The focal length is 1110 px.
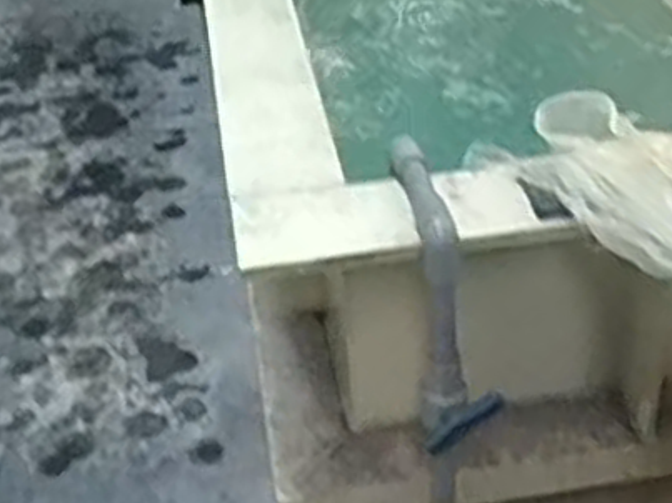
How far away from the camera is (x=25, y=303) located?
1.578 metres

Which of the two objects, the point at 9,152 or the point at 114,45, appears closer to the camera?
the point at 9,152

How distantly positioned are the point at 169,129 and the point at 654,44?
94.2 cm

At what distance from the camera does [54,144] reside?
1962 mm

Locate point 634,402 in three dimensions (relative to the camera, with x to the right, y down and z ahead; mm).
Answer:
(304, 154, 1116)

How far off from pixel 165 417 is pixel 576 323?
532mm

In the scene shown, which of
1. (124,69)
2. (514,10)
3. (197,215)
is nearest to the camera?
(514,10)

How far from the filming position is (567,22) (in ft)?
4.702

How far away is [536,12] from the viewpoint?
147.8cm

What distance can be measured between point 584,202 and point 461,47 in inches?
21.65

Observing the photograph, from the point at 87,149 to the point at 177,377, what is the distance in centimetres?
65.9

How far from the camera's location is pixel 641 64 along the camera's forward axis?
1.318m

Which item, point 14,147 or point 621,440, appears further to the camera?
point 14,147

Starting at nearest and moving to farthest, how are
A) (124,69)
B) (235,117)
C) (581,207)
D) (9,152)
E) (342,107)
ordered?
(581,207)
(235,117)
(342,107)
(9,152)
(124,69)

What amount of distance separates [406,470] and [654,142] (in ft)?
1.320

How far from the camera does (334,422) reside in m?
1.140

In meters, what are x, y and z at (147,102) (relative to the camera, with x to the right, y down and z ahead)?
(-0.357, -0.283, 2.111)

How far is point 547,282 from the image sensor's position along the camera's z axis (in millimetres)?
1115

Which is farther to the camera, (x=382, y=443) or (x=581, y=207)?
(x=382, y=443)

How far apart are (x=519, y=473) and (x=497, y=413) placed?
0.561ft

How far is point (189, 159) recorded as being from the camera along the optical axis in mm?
1890

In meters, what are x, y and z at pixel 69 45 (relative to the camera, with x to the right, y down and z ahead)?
(-0.558, -0.431, 2.331)

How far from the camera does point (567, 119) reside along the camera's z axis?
1.001 meters
